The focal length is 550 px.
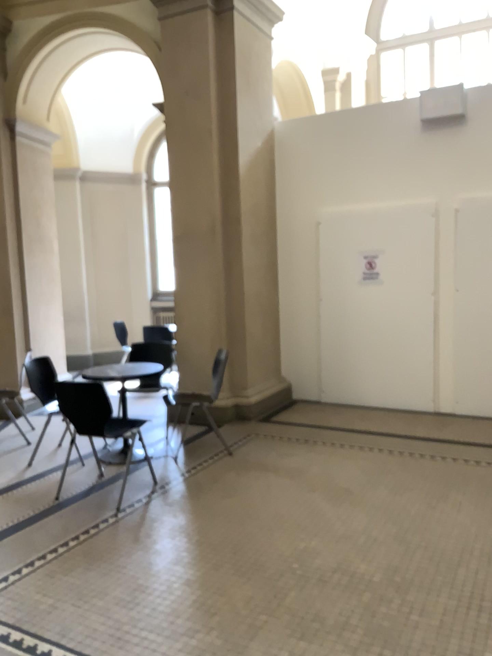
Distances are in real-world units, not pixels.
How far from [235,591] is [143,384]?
2.19 m

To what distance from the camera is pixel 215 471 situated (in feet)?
13.5

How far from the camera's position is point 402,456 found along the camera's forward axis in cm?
432

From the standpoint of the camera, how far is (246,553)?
9.51 ft

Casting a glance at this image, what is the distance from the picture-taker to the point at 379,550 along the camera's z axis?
2.88m

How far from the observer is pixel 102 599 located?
252 cm

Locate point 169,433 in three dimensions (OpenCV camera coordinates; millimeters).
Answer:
(-635, 873, 4520)

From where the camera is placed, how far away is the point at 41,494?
381 centimetres

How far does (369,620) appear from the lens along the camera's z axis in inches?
91.2

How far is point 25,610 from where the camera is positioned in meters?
2.44

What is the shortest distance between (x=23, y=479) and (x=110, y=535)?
1.29m

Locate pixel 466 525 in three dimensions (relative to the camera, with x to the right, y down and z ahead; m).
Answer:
(1.25, 1.13, 3.15)

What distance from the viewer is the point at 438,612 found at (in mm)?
2354

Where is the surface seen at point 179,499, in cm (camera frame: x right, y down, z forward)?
(-44, 114, 363)

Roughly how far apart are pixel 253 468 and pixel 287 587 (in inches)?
62.4
